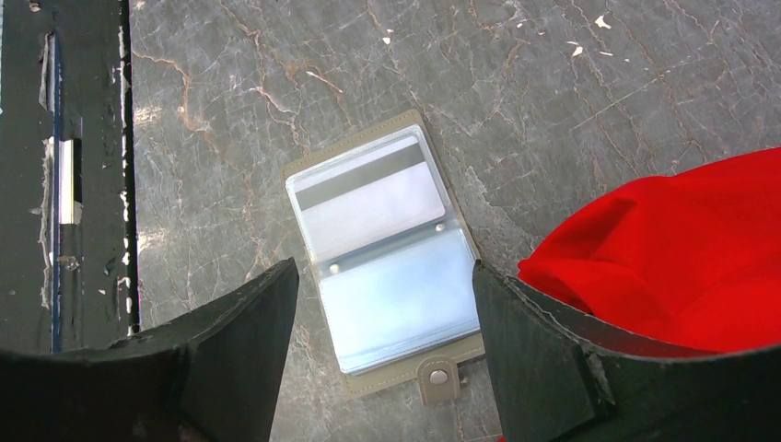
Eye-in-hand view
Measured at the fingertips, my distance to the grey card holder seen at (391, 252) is 4 in.
